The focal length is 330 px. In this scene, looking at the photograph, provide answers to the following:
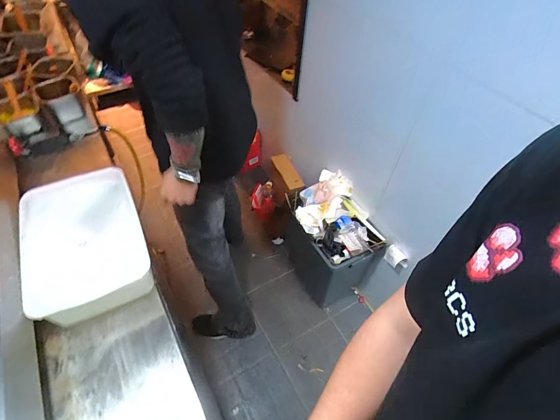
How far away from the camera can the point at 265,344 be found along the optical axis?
140.9cm

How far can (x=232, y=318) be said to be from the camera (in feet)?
4.668

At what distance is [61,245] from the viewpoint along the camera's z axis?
72.0 cm

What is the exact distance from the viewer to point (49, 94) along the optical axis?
105.2 centimetres

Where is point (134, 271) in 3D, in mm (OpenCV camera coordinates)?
(-300, 126, 674)

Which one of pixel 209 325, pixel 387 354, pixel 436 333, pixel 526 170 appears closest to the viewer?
pixel 526 170

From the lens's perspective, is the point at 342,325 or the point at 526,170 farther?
the point at 342,325

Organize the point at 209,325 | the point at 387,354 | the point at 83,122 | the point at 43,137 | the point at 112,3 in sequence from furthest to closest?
the point at 209,325 > the point at 83,122 > the point at 43,137 > the point at 112,3 > the point at 387,354

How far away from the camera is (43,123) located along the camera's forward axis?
109.8cm

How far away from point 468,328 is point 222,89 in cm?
98.9

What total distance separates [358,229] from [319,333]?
505 millimetres

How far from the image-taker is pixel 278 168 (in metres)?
1.529

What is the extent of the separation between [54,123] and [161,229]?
36.77 inches

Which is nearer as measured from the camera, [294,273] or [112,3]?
[112,3]

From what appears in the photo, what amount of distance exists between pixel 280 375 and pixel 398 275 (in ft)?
2.086

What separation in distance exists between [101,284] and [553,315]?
2.322 feet

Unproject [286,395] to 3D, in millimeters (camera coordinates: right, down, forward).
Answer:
(26, 745, 1311)

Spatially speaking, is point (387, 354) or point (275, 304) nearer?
point (387, 354)

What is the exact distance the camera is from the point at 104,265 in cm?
69.4

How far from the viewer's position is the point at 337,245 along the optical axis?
48.25 inches

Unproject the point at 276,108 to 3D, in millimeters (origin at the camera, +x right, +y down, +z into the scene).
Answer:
(-20, -504, 1622)

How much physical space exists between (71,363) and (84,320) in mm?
83

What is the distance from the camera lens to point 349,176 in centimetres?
128.4
